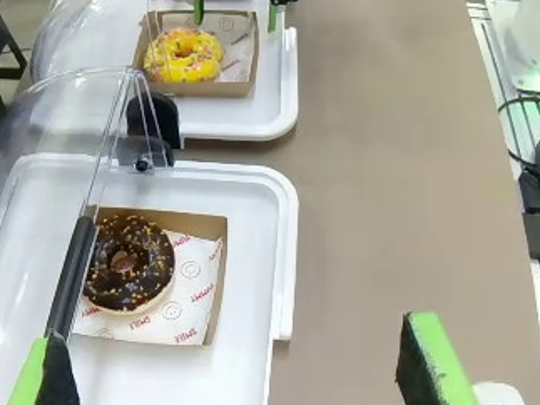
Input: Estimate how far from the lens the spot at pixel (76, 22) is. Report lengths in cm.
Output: 73.1 cm
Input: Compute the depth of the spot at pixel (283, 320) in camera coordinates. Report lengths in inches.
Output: 20.1 in
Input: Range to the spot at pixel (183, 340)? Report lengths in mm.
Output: 512 mm
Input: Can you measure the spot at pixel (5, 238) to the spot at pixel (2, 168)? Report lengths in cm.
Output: 8.2 cm
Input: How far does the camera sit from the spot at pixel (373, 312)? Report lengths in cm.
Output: 54.5 cm
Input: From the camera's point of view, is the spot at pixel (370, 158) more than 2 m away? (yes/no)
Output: No
